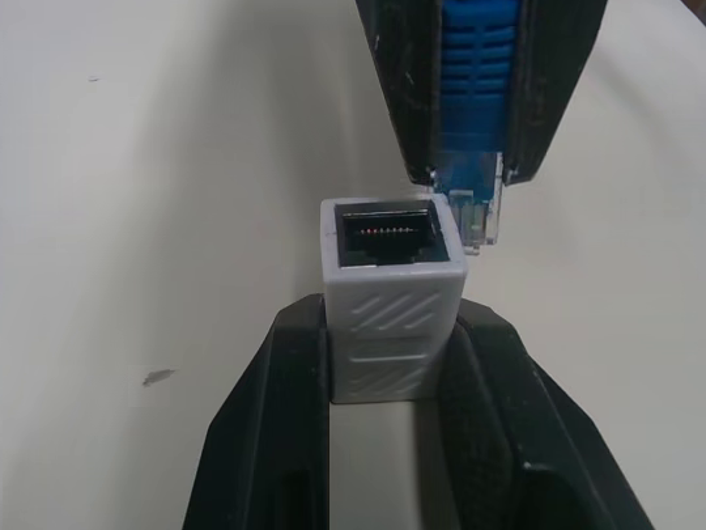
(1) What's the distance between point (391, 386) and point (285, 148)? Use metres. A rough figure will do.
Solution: 0.07 metres
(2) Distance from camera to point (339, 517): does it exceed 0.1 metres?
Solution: No
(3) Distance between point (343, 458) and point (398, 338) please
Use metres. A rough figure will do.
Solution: 0.02 metres
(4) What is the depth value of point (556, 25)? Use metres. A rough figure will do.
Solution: 0.06 metres
